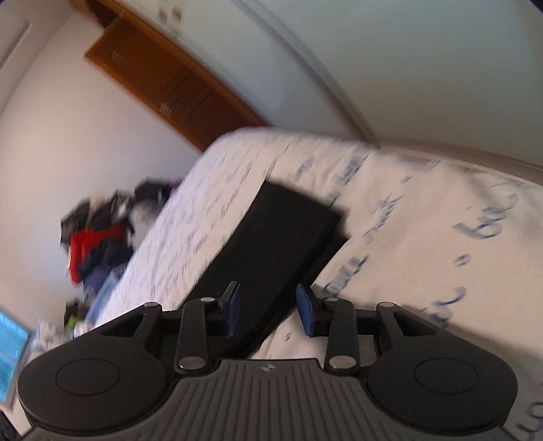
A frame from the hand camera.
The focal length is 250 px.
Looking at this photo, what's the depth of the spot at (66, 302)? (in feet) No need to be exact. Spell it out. Seven feet.
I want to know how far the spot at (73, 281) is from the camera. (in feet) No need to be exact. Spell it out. Six feet.
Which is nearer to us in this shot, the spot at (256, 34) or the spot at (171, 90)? The spot at (256, 34).
